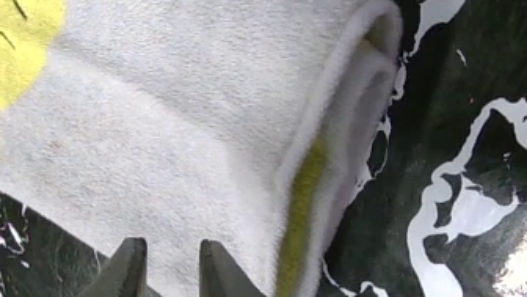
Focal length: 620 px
If the hand keeps moving straight where it points, how far until the fingertips are level with the towel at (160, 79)? A rough figure will do.
Answer:
About 7 centimetres.
